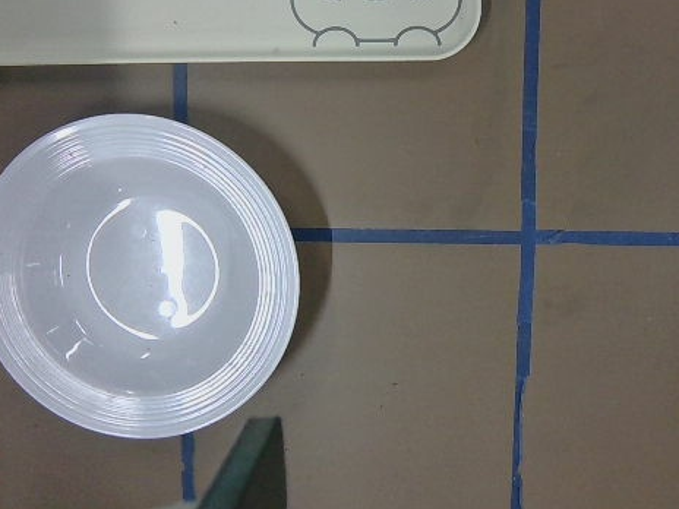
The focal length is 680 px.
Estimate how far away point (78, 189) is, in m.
0.46
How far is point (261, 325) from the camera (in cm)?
46.7
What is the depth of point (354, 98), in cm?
47.2
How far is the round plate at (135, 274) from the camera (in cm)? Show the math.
Real size ≈ 22.4 cm
Opposite edges: (135, 114), (135, 436)
Size in the image = 436 − 114 = 322 px
Distance = focal length × real size / size in the image = 680 × 22.4 / 322 = 47.3 cm
